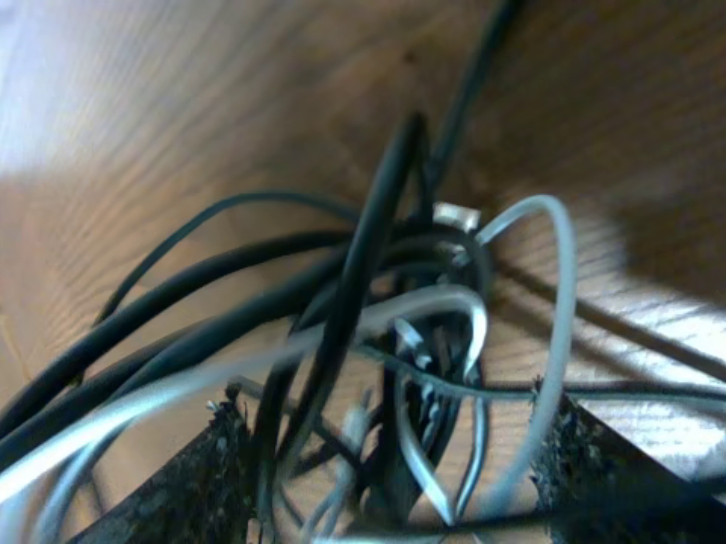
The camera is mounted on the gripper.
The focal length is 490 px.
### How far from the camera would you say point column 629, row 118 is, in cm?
around 10.5 cm

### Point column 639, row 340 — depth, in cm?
around 11.7 cm

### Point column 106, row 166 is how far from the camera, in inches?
around 12.4 in

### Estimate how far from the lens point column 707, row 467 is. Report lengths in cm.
around 11.4 cm

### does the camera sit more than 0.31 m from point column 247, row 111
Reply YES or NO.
NO

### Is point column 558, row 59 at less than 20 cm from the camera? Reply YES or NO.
YES

